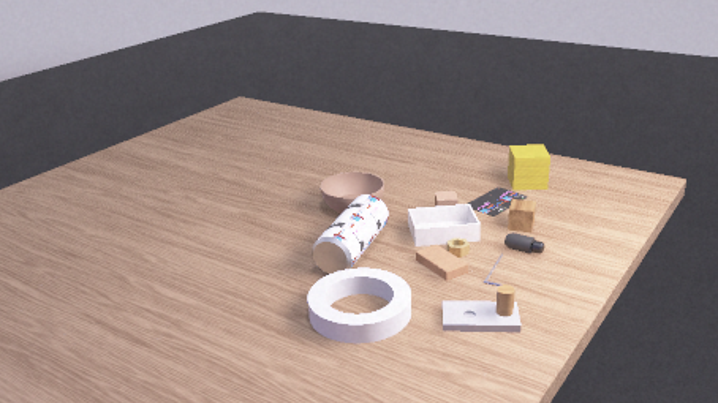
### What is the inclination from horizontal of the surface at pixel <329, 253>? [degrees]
90

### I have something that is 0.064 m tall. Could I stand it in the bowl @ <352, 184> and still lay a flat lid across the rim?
No.

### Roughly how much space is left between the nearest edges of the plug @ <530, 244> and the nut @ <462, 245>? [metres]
0.047

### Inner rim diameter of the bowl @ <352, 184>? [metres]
0.088

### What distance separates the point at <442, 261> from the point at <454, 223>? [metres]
0.124

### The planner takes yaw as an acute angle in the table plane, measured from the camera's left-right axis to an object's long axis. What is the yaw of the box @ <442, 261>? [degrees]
58

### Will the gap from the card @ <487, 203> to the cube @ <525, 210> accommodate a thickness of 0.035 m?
No.

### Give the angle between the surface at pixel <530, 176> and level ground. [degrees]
90

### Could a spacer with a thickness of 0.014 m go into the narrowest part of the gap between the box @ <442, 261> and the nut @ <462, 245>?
No.

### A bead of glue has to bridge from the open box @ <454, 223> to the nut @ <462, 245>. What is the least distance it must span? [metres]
0.009

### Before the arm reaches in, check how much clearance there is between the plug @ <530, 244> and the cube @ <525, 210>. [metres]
0.037

